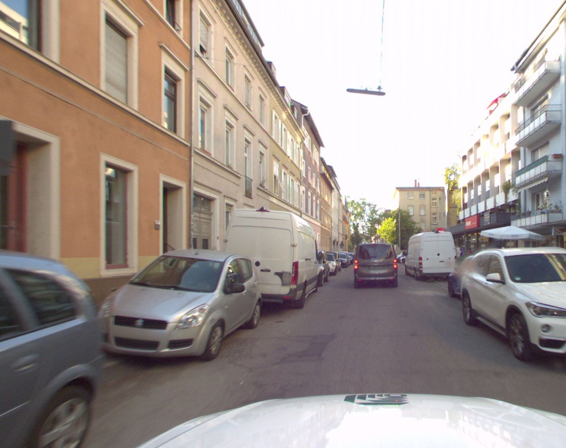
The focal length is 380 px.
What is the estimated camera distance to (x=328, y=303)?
37.6ft

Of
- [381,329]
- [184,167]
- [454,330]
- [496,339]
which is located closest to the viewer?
[496,339]

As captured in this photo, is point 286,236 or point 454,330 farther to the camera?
point 286,236

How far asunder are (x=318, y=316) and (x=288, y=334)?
79.4 inches

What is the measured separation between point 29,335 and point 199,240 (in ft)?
40.8

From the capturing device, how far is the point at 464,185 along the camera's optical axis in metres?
60.9

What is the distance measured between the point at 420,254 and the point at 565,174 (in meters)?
9.19

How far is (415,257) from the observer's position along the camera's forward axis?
1948 centimetres

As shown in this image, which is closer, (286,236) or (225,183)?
(286,236)

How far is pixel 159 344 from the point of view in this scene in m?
5.63

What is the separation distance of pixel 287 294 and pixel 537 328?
20.1 feet

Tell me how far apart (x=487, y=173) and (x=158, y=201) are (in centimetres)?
5083

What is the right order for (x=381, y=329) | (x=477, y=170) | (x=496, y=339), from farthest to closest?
(x=477, y=170), (x=381, y=329), (x=496, y=339)

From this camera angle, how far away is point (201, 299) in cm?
603

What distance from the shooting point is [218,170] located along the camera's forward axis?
16.7 metres

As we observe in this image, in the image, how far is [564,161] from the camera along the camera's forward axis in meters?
18.2

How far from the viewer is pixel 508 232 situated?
20.1 m

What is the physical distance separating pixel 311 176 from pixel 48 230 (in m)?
32.1

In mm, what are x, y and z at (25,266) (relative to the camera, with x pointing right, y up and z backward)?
(-1723, -307, -3144)

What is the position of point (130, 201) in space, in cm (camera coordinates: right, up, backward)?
(-373, 54, -1109)

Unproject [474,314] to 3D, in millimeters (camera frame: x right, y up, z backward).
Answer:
(3794, -1765, -6931)

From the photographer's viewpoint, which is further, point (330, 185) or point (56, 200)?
point (330, 185)

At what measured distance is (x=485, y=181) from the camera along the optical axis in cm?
5058
